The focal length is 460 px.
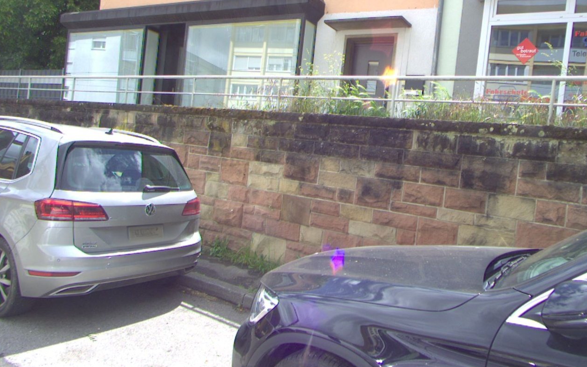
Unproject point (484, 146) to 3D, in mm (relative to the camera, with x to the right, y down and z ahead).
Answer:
(1756, -328, 4031)

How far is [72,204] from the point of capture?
3.82 m

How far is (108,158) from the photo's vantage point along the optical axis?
406 centimetres

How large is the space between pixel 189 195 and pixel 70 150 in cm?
112

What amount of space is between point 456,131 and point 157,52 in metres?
10.4

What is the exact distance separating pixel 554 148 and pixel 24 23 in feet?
52.7

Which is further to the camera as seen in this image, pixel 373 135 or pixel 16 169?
pixel 373 135

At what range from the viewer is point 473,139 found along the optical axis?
411cm

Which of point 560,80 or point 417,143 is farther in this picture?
point 417,143

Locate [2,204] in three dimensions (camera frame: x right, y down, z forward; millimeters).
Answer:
(-2293, 161, 3944)

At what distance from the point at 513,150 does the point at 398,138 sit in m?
1.13

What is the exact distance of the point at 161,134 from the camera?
22.5 ft

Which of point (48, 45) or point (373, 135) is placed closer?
point (373, 135)

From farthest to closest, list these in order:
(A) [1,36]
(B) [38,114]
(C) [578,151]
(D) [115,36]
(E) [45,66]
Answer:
(E) [45,66]
(A) [1,36]
(D) [115,36]
(B) [38,114]
(C) [578,151]

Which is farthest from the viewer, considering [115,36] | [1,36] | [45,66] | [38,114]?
[45,66]

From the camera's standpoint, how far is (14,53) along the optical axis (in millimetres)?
17436

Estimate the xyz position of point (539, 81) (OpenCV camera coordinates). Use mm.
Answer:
(2240, -894, 3942)

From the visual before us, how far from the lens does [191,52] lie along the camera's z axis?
11.5 m

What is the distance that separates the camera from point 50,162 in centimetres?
392

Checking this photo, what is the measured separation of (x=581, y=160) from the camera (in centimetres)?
358

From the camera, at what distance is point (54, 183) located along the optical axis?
3.85 meters

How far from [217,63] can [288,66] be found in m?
2.17

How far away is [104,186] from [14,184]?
28.1 inches
